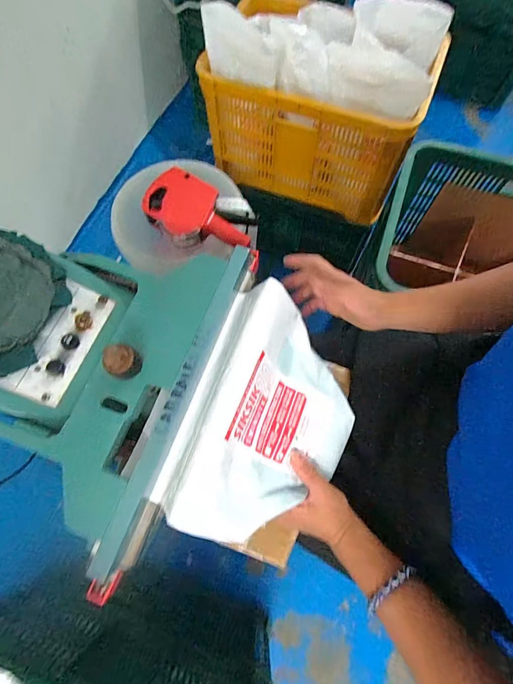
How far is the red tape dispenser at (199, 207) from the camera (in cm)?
65.2
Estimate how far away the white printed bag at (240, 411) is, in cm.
36.5
